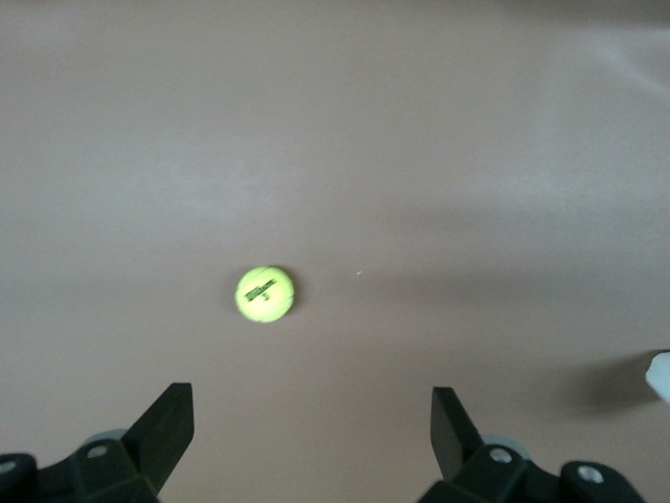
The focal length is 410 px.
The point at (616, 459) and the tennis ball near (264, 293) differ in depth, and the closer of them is the tennis ball near (264, 293).
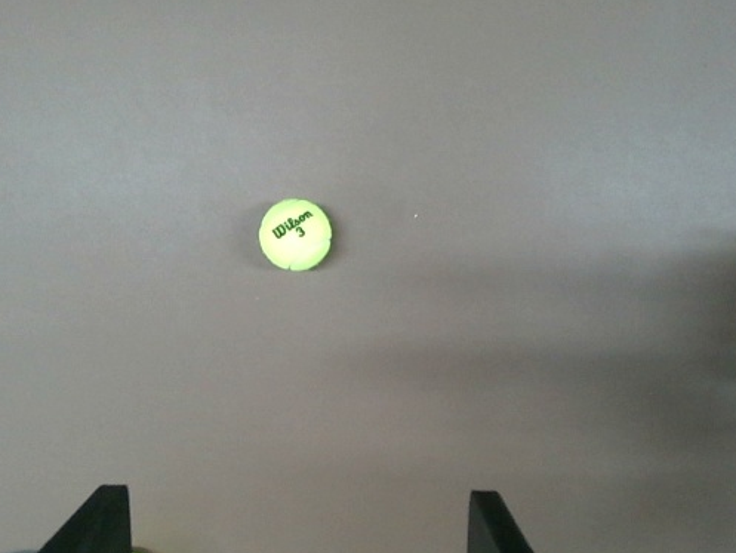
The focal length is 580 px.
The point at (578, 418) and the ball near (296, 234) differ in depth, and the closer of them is the ball near (296, 234).
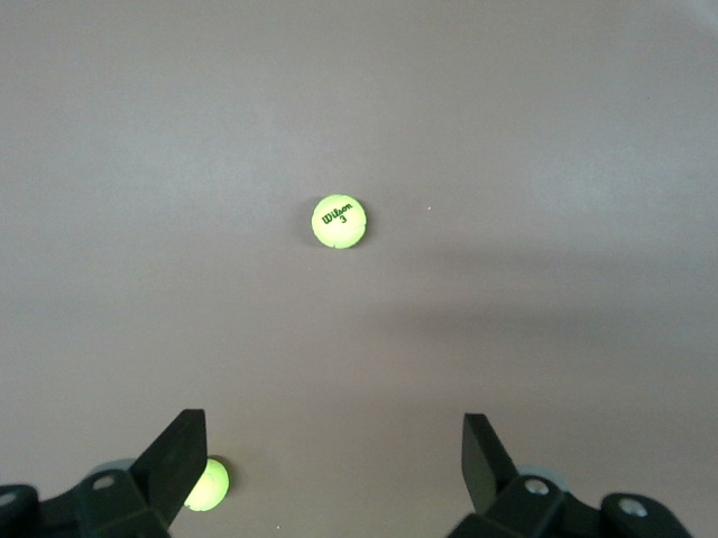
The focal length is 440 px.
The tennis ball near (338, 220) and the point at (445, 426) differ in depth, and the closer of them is the tennis ball near (338, 220).
